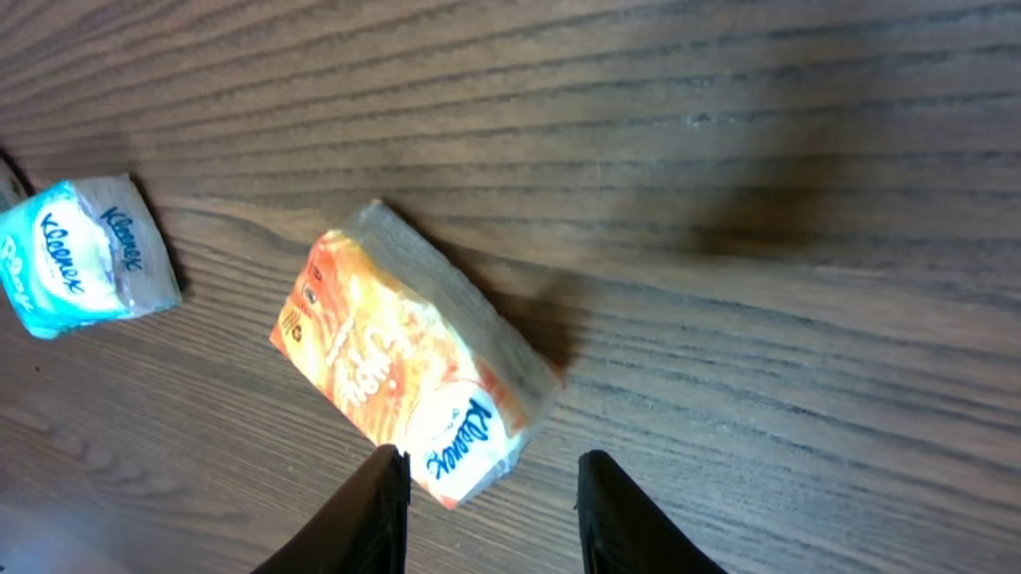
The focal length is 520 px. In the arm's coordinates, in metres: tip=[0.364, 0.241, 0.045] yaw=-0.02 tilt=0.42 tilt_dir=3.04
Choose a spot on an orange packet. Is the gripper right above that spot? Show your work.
Orange packet: at (391, 332)
Going straight down, the gripper lands at: (584, 350)
Offset right in the image ≈ -0.041 m
Offset up in the image ≈ 0.009 m
Image right, in the arm's axes = (cos(yaw), sin(yaw)) = (cos(-0.02), sin(-0.02)) = (1.000, -0.020)
Image up, in the arm's axes = (-sin(yaw), cos(yaw)) = (0.020, 1.000)
Move = offset right × image right + offset up × image up = -0.041 × (1.000, -0.020) + 0.009 × (0.020, 1.000) = (-0.041, 0.010) m
Goal = tip + move = (0.364, 0.241) + (-0.041, 0.010) = (0.323, 0.251) m
Length of the move = √((-0.041)² + 0.010²) = 0.042 m
Lined up (within 0.02 m)? 0.042 ≥ 0.02, so no
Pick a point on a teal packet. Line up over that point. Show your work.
Teal packet: at (86, 271)
Going straight down, the gripper lands at: (584, 350)
Offset right in the image ≈ -0.172 m
Offset up in the image ≈ 0.003 m
Image right, in the arm's axes = (cos(yaw), sin(yaw)) = (cos(-0.02), sin(-0.02)) = (1.000, -0.020)
Image up, in the arm's axes = (-sin(yaw), cos(yaw)) = (0.020, 1.000)
Move = offset right × image right + offset up × image up = -0.172 × (1.000, -0.020) + 0.003 × (0.020, 1.000) = (-0.172, 0.006) m
Goal = tip + move = (0.364, 0.241) + (-0.172, 0.006) = (0.192, 0.247) m
Length of the move = √((-0.172)² + 0.006²) = 0.172 m
Lined up already (within 0.02 m)? 0.172 ≥ 0.02, so no
